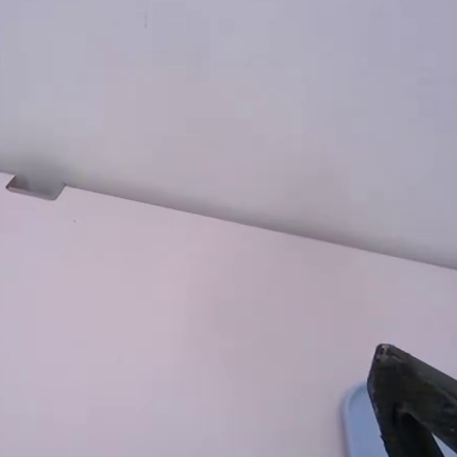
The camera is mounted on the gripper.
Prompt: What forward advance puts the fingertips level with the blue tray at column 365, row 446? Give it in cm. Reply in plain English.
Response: About 12.7cm.

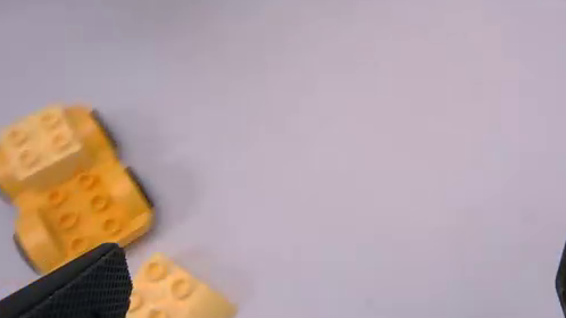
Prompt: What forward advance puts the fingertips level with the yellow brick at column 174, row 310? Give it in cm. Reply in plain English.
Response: About 7.1cm.

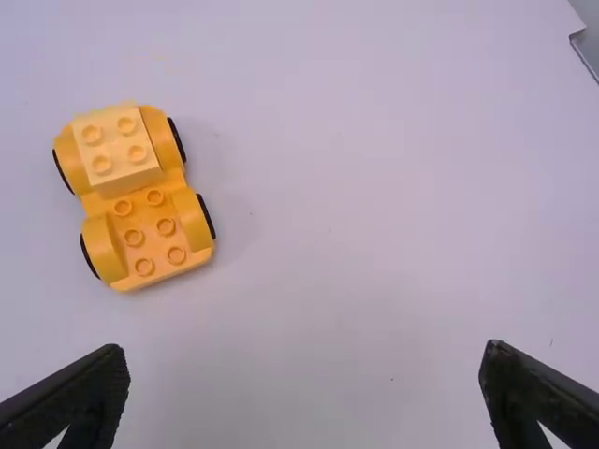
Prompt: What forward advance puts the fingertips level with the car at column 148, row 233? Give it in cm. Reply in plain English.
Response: About 9.2cm.

